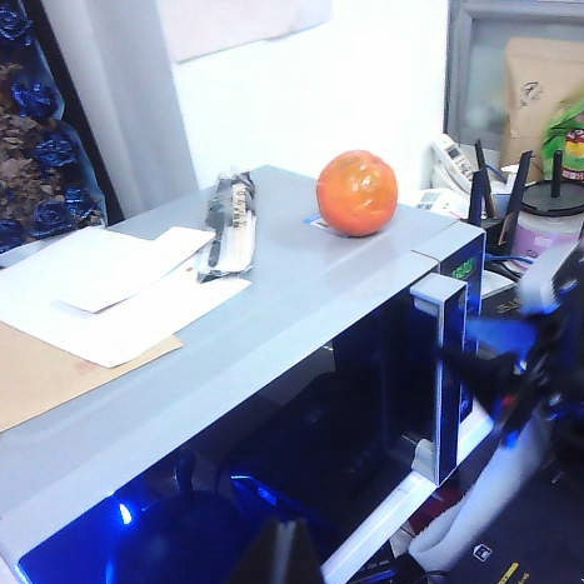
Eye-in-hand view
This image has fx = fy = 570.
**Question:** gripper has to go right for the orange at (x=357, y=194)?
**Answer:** yes

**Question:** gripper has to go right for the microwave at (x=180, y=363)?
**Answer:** no

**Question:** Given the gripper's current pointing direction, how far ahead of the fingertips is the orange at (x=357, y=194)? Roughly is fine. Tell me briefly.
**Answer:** 414 mm in the pointing direction.

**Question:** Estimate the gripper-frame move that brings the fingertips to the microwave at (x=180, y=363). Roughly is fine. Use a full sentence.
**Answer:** It's 105 mm left, 151 mm down and 261 mm forward in the gripper's frame.

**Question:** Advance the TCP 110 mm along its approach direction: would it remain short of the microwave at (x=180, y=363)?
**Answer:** yes

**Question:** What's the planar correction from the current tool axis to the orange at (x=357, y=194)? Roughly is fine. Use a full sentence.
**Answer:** It's 19 mm right and 79 mm down in the gripper's frame.

